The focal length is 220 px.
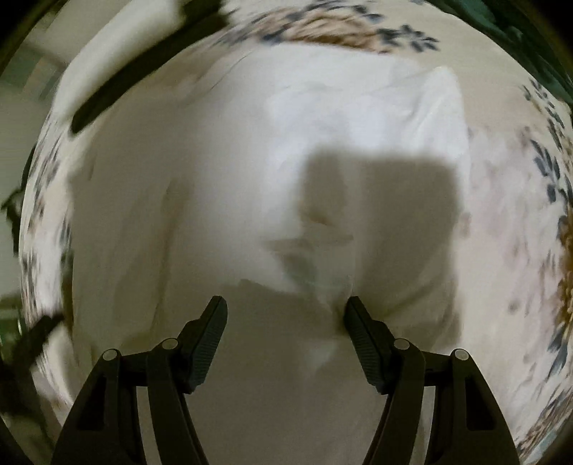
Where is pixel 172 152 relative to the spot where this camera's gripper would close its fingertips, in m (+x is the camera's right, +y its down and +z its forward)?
(-0.079, -0.100, 0.003)

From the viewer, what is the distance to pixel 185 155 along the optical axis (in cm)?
13.1

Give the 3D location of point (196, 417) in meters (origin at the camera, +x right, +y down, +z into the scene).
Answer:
(-0.058, 0.120, 0.106)

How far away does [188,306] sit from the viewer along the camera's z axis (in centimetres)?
11.6

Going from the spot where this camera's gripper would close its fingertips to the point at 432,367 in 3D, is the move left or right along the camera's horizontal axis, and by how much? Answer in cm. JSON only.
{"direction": "right", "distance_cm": 5.6}

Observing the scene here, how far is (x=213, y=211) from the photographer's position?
0.124 metres

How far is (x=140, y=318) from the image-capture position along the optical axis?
0.116m

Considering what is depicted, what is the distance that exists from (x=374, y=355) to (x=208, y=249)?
100 millimetres

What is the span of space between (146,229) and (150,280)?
1.33 inches

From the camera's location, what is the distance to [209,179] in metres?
0.127

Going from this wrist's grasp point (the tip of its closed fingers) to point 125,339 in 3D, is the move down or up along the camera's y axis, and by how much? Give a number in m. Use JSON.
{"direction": "down", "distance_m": 0.032}

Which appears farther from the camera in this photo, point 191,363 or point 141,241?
point 141,241

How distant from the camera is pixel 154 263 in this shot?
0.400 feet

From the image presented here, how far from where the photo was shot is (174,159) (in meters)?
0.131

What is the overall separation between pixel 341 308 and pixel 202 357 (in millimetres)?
75

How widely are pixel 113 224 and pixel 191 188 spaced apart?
7.2 centimetres

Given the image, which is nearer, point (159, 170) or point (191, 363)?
point (191, 363)

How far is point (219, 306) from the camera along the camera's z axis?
10.5 cm

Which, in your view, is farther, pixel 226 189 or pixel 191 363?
pixel 226 189

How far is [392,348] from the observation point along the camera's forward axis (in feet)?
0.224

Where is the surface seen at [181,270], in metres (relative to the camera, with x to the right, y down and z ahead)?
(-0.060, 0.017, 0.120)

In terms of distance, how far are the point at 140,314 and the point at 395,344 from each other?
0.145 m

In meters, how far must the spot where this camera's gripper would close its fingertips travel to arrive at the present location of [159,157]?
0.133

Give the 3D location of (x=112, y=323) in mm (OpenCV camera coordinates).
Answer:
(-123, 58, 116)

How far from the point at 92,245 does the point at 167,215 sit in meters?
0.078
